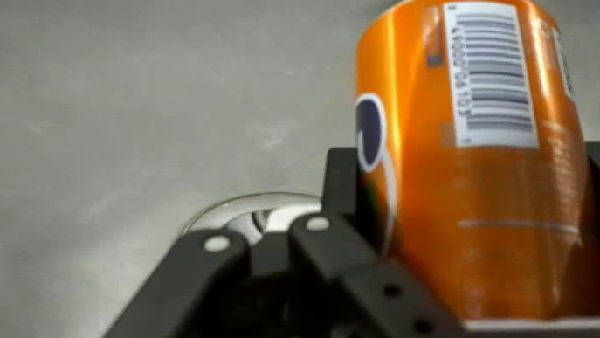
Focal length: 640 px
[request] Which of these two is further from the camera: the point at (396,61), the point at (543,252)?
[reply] The point at (396,61).
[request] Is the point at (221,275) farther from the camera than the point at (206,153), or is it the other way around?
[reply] The point at (206,153).
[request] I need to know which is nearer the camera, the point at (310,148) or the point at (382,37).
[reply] The point at (382,37).
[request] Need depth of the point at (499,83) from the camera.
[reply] 13.9 cm.
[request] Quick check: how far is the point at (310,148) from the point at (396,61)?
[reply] 9.8 cm.
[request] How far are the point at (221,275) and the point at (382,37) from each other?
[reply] 7.7 cm.
